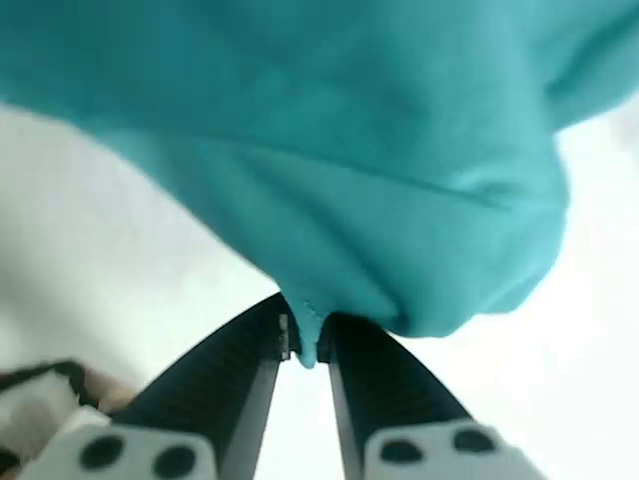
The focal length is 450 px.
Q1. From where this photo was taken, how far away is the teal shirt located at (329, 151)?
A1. roughly 13.6 centimeters

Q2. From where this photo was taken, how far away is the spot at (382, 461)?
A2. roughly 7.1 centimeters

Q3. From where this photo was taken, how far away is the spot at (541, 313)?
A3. roughly 17.1 centimeters

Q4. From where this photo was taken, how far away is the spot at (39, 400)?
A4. roughly 21.9 centimeters

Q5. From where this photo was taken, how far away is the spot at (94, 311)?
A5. roughly 20.4 centimeters

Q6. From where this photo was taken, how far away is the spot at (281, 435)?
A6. roughly 23.2 centimeters

